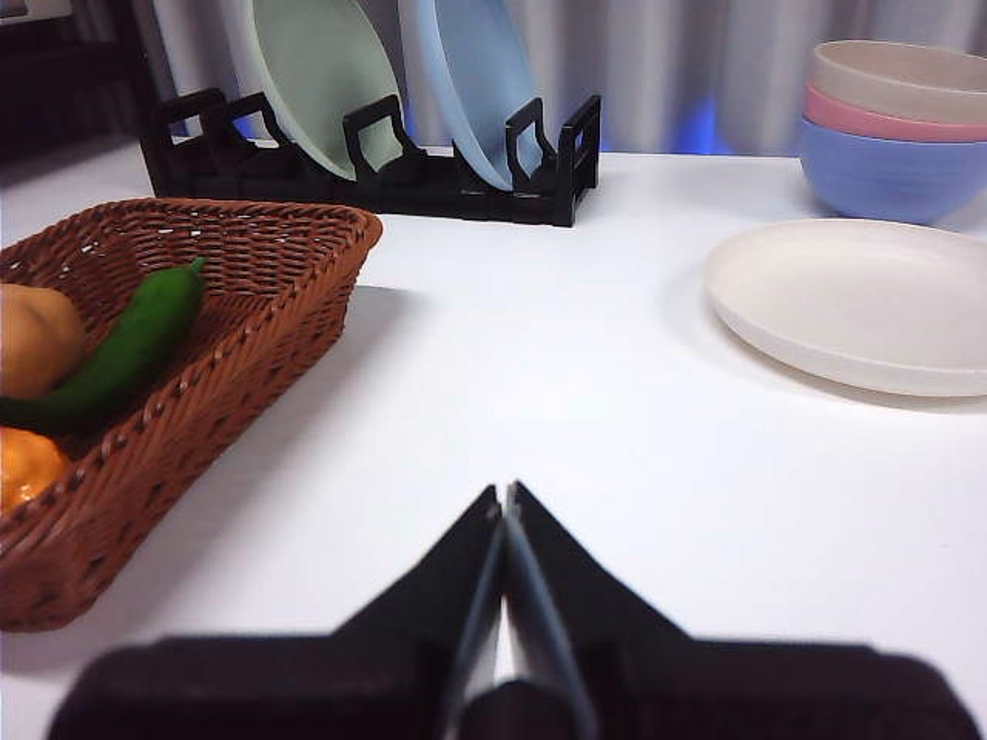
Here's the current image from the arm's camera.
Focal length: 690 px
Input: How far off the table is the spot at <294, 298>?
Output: 6.5 centimetres
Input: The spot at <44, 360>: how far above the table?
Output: 5.1 centimetres
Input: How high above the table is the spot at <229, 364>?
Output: 6.3 centimetres
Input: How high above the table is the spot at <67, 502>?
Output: 6.2 centimetres
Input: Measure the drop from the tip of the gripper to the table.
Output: 11.2 centimetres
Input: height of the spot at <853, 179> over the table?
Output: 4.4 centimetres
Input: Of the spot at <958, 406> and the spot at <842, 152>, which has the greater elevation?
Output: the spot at <842, 152>
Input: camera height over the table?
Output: 20.2 centimetres
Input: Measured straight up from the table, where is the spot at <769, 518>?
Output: 0.0 centimetres
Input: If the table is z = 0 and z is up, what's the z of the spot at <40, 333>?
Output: 6.1 centimetres
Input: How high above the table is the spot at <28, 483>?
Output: 5.3 centimetres
